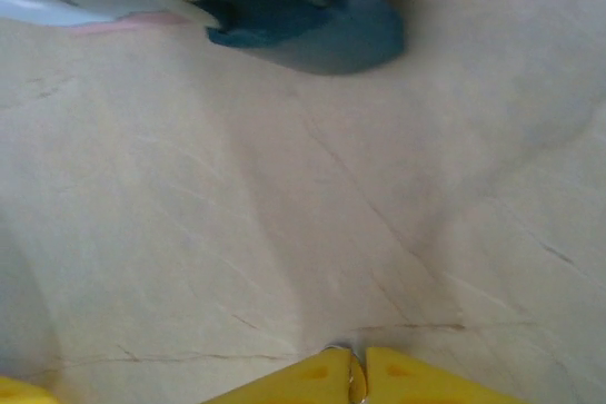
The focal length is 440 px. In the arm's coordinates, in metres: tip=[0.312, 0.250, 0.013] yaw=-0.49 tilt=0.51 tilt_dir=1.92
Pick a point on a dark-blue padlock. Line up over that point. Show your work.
Dark-blue padlock: pixel (311, 21)
Spot straight below the gripper: (364, 363)
Gap right in the image ≈ 0.004 m
Gap up in the image ≈ 0.065 m
Image right, in the arm's axes = (cos(yaw), sin(yaw)) = (cos(-0.49), sin(-0.49)) = (0.882, -0.471)
Image up, in the arm's axes = (-sin(yaw), cos(yaw)) = (0.471, 0.882)
Move = gap right × image right + gap up × image up = 0.004 × (0.882, -0.471) + 0.065 × (0.471, 0.882) = (0.034, 0.055) m
New position = tip + move = (0.312, 0.250) + (0.034, 0.055) = (0.346, 0.305) m
Distance to move = √(0.034² + 0.055²) = 0.065 m
Lined up already (within 0.02 m)? 0.065 ≥ 0.02, so no
